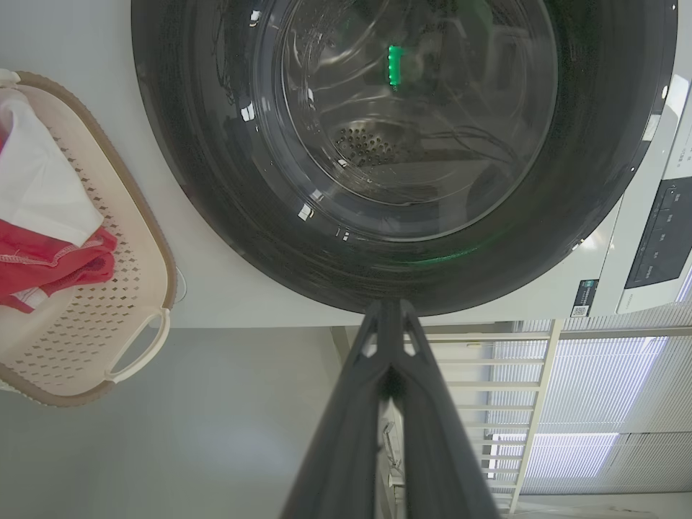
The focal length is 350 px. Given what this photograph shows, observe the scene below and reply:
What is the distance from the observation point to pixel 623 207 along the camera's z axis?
1.523 ft

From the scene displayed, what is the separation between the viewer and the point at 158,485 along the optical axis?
0.684m

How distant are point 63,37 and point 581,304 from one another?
0.805 metres

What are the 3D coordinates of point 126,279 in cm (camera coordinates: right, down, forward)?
(-30.3, 2.8, 51.6)

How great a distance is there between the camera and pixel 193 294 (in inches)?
21.08

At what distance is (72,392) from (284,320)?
25.4cm

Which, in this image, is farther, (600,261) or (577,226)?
(600,261)

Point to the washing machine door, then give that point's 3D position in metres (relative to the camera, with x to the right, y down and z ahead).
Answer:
[195, 143], at (-0.165, -0.129, 0.412)

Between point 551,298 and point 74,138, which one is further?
point 551,298

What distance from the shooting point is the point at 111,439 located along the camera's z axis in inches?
23.04

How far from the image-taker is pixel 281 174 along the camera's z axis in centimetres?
44.8

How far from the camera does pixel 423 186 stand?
1.475 feet

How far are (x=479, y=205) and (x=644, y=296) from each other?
389mm

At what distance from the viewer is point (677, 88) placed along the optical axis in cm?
39.5

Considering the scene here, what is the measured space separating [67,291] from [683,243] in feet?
3.064

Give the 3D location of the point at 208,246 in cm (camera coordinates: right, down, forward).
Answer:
(-18.2, -1.6, 49.3)

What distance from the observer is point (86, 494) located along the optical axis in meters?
0.538
